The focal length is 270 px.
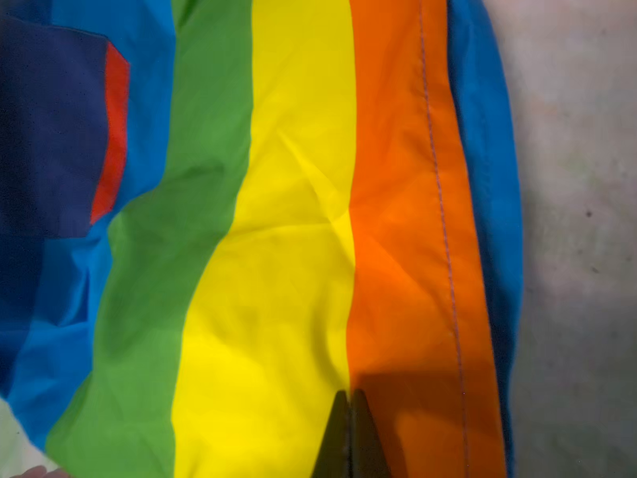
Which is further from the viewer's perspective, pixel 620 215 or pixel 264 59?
pixel 264 59

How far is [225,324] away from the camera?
109 millimetres

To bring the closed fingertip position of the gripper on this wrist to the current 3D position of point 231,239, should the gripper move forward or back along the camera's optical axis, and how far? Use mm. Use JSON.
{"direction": "forward", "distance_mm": 29}

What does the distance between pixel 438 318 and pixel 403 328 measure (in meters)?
0.012

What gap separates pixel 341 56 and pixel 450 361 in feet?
0.389

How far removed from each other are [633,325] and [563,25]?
108mm

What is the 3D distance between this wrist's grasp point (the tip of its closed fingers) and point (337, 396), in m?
0.008

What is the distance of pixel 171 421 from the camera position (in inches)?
4.35

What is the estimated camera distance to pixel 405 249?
95 millimetres

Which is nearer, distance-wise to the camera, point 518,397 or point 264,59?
point 518,397

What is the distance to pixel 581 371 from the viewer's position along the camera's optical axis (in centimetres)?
8.1

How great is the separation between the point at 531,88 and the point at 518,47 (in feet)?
0.060

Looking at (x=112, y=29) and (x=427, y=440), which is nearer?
(x=427, y=440)

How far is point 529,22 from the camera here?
0.341 ft

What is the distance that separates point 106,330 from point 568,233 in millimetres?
194

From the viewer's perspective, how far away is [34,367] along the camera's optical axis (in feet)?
0.491

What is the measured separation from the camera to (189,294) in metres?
0.117

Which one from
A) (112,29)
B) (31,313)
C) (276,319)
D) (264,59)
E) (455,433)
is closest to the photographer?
(455,433)

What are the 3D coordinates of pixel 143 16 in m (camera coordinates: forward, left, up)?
(0.175, 0.102, 0.124)

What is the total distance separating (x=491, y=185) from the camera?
0.093m

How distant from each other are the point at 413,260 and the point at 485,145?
0.158 feet

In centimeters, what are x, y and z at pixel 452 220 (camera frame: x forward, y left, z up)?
(9.1, -4.8, 0.6)

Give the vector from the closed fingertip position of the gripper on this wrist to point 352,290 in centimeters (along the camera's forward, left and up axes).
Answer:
(1.0, -0.5, 3.4)

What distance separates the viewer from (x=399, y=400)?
0.289 ft

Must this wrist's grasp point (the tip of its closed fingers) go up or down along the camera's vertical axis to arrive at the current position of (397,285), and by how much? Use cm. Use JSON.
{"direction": "up", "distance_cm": 3.7}

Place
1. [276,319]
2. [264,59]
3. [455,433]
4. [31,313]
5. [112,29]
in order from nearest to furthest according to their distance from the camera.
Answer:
[455,433] < [276,319] < [264,59] < [31,313] < [112,29]

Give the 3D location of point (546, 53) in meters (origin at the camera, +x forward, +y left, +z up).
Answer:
(0.100, -0.091, 0.069)
